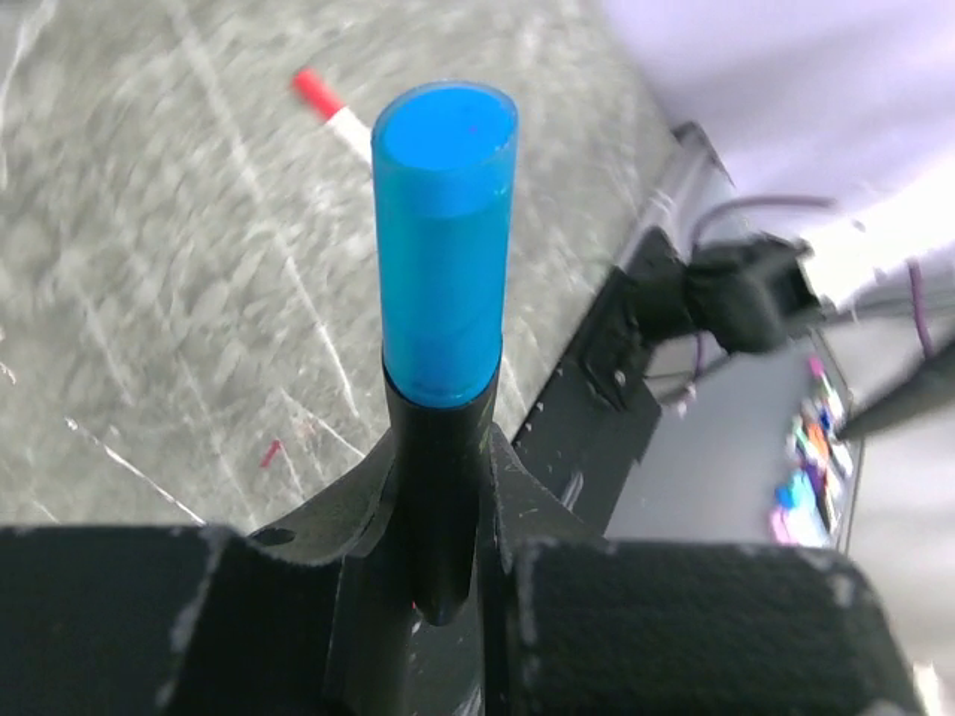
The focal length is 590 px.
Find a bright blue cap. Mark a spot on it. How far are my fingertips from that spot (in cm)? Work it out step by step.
Where the fingertips would meet: pixel (452, 431), depth ≈ 14.9 cm
Bright blue cap: pixel (445, 137), depth ≈ 6.0 cm
Forward = object depth - fingertip depth = 6.0 - 14.9 = -8.9 cm
Right of the fingertips ≈ 0.3 cm
Down from the fingertips ≈ -4.1 cm
Distance = √(forward² + right² + down²) = √((-8.9)² + 0.3² + (-4.1)²) = 9.8 cm
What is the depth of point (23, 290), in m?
0.254
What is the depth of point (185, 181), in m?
0.305
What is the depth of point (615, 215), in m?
0.554
